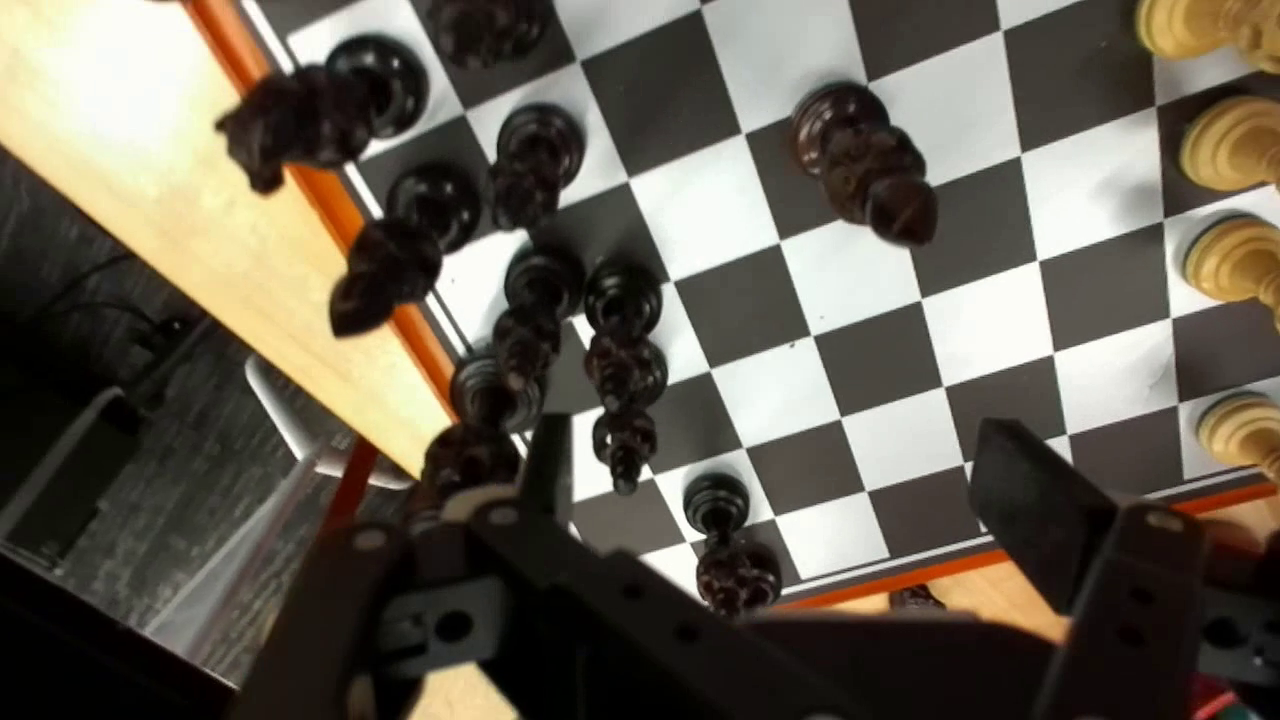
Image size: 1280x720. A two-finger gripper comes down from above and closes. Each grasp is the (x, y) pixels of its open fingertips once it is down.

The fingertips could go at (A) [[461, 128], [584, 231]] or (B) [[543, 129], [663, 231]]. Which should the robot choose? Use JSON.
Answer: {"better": "A", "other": "slips"}

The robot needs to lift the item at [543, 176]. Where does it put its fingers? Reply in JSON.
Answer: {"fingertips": [[477, 202], [598, 154]]}

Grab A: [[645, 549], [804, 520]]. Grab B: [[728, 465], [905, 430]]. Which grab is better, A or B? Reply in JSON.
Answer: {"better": "A", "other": "misses"}

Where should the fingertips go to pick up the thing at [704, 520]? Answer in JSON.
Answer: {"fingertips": [[673, 527], [772, 535]]}

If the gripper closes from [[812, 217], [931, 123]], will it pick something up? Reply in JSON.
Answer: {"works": true}

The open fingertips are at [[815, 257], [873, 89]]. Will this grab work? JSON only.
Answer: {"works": true}

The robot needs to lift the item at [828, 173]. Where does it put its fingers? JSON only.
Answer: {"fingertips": [[802, 229], [951, 119]]}

